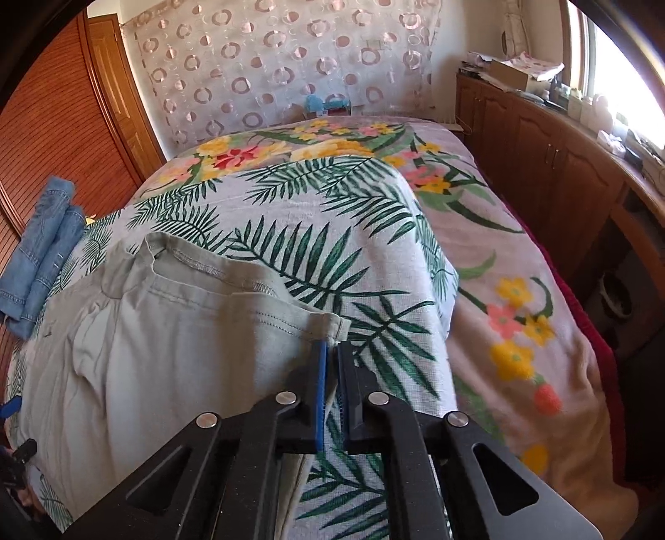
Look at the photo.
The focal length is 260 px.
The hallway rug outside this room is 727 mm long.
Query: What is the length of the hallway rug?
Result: The hallway rug is 727 mm long.
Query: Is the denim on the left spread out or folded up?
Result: The denim is folded up.
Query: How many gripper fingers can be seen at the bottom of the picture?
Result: Two fingers
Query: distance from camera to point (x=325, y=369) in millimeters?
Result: approx. 100 millimetres
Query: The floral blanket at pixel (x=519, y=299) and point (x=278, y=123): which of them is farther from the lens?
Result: point (x=278, y=123)
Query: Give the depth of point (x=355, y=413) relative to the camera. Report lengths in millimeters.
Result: approx. 77 millimetres
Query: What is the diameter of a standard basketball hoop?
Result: 18 inches (about 46 cm)
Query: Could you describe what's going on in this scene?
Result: A dark two-fingered gripper reaches over a bed where a pale greenish-grey garment lies on white fabric printed with green leaves. Beneath that is a pink flowery cover, and some blue denim sits at the left edge. A wooden cabinet with items on top runs along the right side, and a curtain with a circle pattern hangs at the back.
